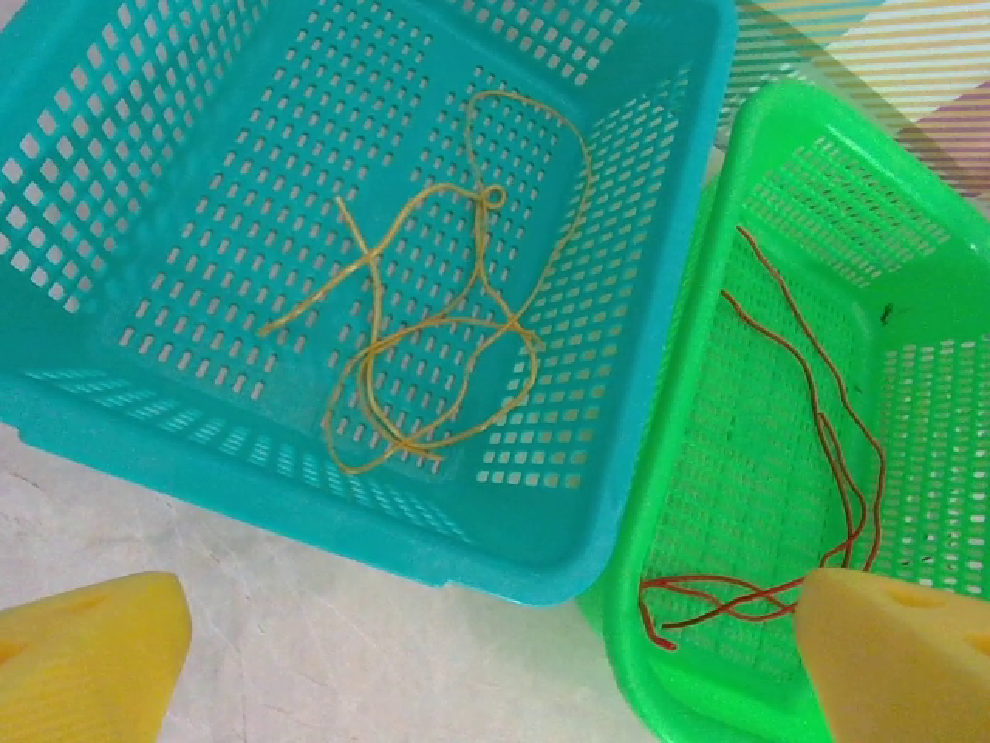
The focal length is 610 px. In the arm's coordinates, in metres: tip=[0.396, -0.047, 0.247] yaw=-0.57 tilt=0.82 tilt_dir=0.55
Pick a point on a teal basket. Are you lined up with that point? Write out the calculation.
Teal basket: pixel (183, 138)
Going straight down, the gripper lands at: (291, 559)
Gap right in the picture ≈ -0.069 m
Gap up in the picture ≈ 0.198 m
Picture right, in the arm's axes = (cos(yaw), sin(yaw)) = (cos(-0.57), sin(-0.57)) = (0.842, -0.540)
Picture up, in the arm's axes = (-sin(yaw), cos(yaw)) = (0.540, 0.842)
Move = gap right × picture right + gap up × picture up = -0.069 × (0.842, -0.540) + 0.198 × (0.540, 0.842) = (0.049, 0.204) m
Goal = tip + move = (0.396, -0.047) + (0.049, 0.204) = (0.445, 0.157) m
Distance to move = √(0.049² + 0.204²) = 0.210 m
Lined up (within 0.02 m)? 0.210 ≥ 0.02, so no
